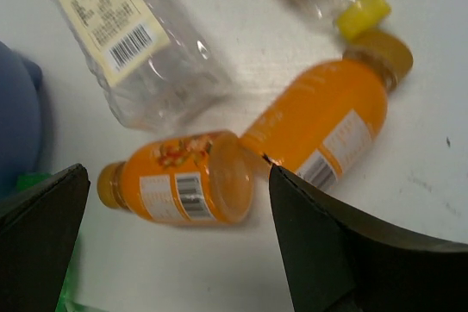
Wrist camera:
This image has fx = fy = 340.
Going 6 centimetres along the direction the fingers point: short of the bottle at (189, 180) still? Write 1 for yes and 0 for no.
0
